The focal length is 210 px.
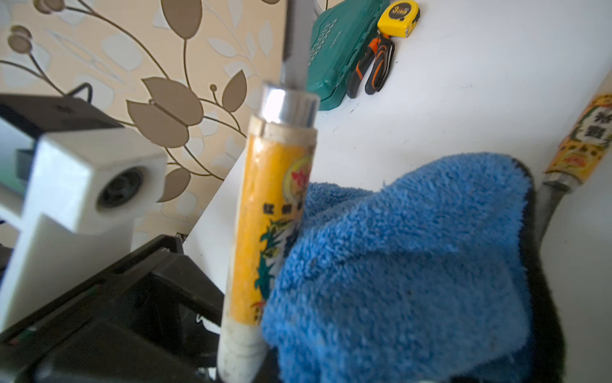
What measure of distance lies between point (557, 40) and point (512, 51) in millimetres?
33

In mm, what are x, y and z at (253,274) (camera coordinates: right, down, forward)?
(-18, 26, 68)

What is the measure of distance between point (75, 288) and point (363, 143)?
0.981ft

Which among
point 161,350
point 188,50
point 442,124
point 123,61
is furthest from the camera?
point 188,50

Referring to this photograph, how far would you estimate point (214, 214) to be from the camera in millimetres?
524

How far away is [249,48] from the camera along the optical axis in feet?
1.929

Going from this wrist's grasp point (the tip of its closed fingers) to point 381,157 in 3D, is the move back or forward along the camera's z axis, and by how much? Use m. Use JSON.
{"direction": "forward", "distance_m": 0.182}

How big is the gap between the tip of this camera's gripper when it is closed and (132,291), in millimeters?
94

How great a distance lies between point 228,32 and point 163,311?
0.626 metres

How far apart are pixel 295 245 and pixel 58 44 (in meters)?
0.650

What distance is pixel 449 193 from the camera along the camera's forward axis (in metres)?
0.069

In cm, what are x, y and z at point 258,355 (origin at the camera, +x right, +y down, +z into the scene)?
(-2.0, 5.9, 8.1)

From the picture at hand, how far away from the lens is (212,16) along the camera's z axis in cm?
52.5

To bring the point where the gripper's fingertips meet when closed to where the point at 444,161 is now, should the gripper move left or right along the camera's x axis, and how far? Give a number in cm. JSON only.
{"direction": "right", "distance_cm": 4.6}

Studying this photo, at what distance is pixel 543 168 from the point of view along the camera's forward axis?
0.170 meters

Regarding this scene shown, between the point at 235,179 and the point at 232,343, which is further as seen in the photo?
the point at 235,179

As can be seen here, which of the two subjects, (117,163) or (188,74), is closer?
(117,163)

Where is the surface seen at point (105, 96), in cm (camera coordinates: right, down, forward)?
(-44.6, -18.4, 46.5)

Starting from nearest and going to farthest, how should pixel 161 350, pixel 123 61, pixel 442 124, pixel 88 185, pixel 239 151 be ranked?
pixel 88 185, pixel 161 350, pixel 442 124, pixel 123 61, pixel 239 151

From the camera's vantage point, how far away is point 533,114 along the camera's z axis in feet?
0.628

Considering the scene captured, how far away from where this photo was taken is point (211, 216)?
20.74 inches

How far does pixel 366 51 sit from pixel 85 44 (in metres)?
0.555

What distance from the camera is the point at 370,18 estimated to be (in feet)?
1.248

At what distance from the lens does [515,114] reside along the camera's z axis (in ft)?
0.658

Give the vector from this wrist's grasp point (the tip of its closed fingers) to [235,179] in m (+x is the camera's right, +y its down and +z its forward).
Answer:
(-0.189, -0.070, 0.440)

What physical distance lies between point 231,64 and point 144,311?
0.602 m

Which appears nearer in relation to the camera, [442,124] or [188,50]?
[442,124]
